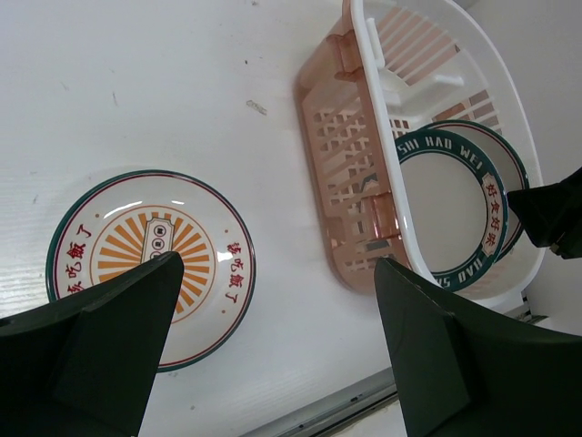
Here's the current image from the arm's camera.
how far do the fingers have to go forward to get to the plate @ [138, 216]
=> Roughly 152 millimeters
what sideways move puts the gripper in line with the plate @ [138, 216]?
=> Left by 151 millimeters
